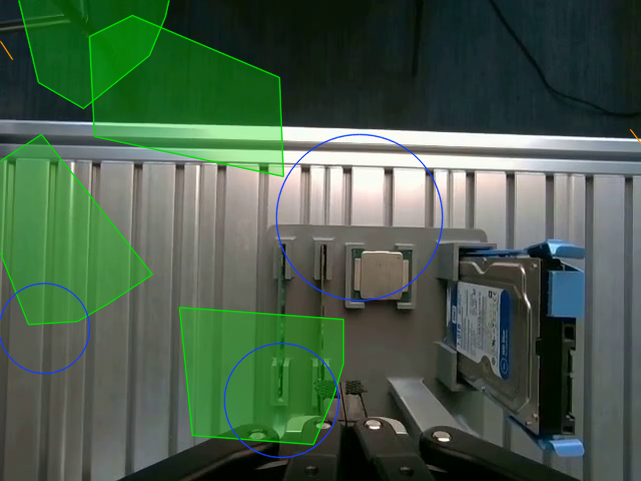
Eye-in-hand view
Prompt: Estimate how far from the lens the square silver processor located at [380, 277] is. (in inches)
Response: 14.0 inches

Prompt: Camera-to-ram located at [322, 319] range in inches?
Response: 14.2 inches

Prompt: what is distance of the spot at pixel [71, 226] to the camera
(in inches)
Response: 14.5 inches

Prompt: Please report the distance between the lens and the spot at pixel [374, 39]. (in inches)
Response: 49.9 inches

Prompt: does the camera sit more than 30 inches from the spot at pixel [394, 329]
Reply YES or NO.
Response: NO

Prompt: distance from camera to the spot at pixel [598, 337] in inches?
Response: 15.1 inches

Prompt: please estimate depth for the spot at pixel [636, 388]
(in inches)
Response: 15.1 inches

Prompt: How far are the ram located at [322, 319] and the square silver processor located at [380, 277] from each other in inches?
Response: 2.6 inches

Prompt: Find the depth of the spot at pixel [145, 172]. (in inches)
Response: 14.7 inches

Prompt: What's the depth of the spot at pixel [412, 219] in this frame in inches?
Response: 14.9 inches

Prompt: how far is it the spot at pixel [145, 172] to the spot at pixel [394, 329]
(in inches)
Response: 10.9 inches

